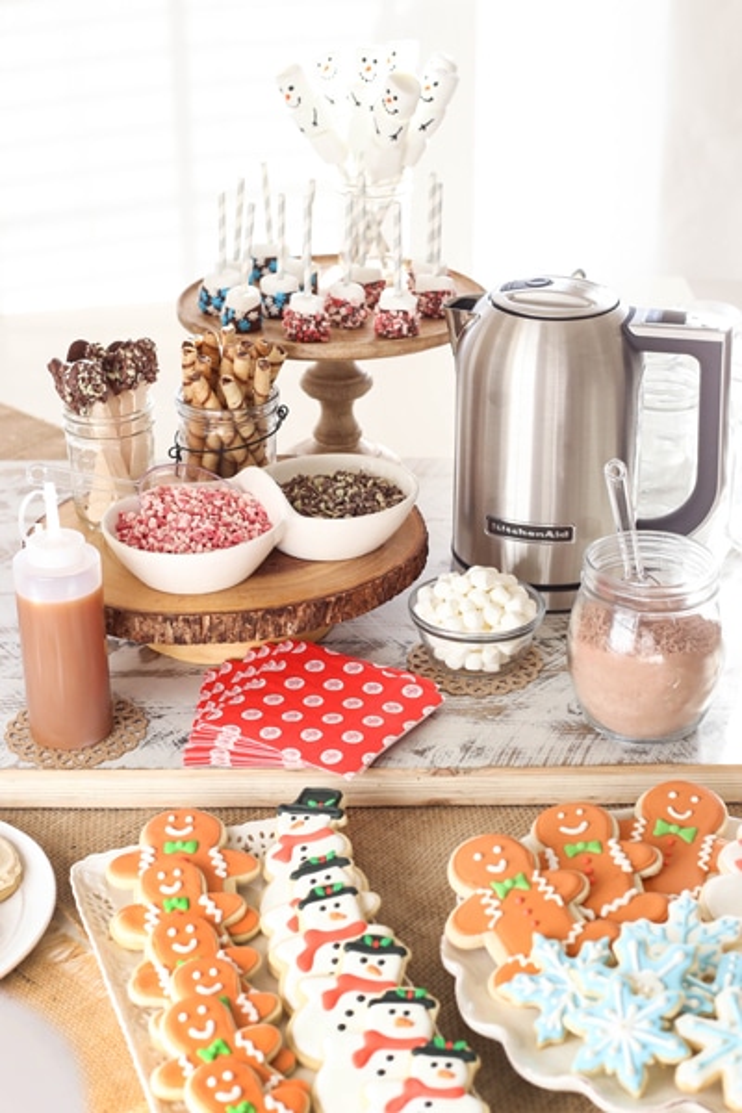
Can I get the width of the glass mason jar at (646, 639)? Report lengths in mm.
Probably around 108 millimetres.
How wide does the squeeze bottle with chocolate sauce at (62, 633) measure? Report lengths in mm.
58 millimetres wide.
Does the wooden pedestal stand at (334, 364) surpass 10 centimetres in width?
yes
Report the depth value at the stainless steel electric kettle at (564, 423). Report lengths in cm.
About 177.6 centimetres from the camera.
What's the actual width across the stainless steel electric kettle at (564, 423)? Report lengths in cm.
Probably around 22.4 centimetres.
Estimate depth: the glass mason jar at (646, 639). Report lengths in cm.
The camera is 162.6 centimetres from the glass mason jar at (646, 639).
